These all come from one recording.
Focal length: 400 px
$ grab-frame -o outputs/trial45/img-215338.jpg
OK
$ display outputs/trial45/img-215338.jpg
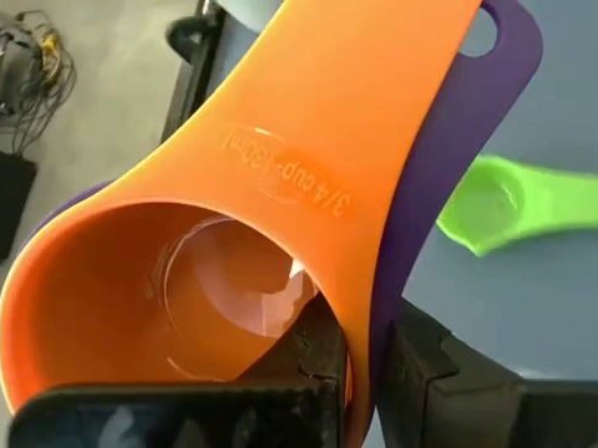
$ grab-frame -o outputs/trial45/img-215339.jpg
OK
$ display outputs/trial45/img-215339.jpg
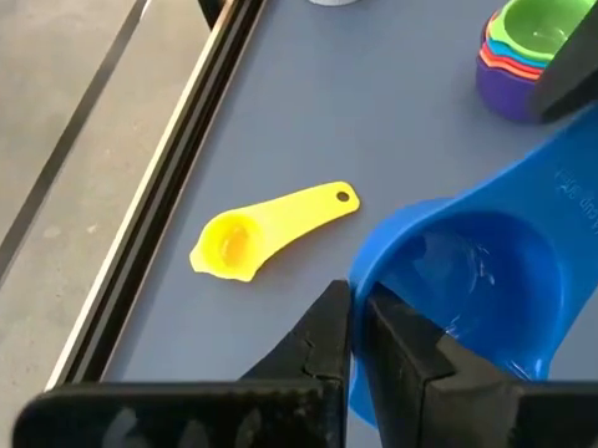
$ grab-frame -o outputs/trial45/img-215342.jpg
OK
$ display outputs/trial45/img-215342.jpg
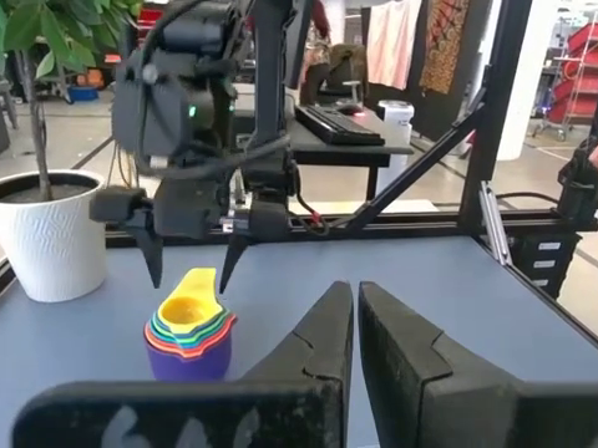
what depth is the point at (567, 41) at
~185.3in
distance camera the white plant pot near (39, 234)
~18.1in
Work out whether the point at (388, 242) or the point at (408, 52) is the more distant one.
the point at (408, 52)
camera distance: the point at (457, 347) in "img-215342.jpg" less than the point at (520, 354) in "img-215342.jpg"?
yes
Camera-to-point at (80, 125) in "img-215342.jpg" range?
~182.2in
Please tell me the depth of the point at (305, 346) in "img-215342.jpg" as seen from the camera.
~2.7in
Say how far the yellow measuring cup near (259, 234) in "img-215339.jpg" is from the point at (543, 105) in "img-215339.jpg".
~9.2in
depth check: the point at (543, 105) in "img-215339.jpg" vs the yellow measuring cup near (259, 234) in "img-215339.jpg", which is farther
the yellow measuring cup near (259, 234) in "img-215339.jpg"
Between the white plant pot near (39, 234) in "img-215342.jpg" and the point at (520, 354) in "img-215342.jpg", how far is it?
~22.1in
